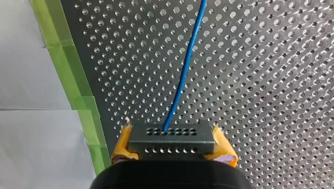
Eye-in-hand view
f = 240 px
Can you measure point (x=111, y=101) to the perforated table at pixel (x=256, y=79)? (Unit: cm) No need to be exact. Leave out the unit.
25
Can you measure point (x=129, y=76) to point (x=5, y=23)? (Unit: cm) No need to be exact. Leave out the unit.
22
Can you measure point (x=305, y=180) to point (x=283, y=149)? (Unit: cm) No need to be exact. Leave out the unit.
9
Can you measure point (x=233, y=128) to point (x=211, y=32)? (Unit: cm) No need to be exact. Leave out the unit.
18
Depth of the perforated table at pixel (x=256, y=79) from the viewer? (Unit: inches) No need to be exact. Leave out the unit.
15
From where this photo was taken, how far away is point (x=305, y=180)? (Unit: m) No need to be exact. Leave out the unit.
0.46
